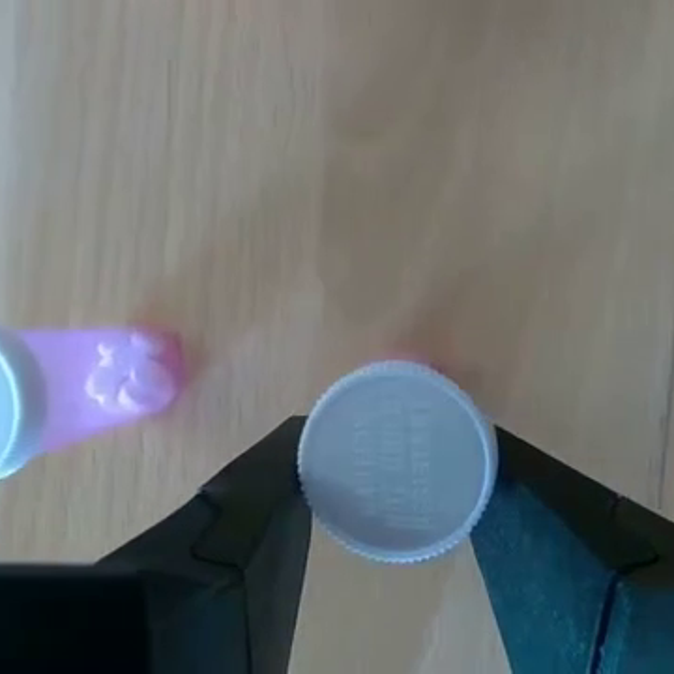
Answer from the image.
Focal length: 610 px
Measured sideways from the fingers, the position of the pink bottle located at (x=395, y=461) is 0.1 inches left.
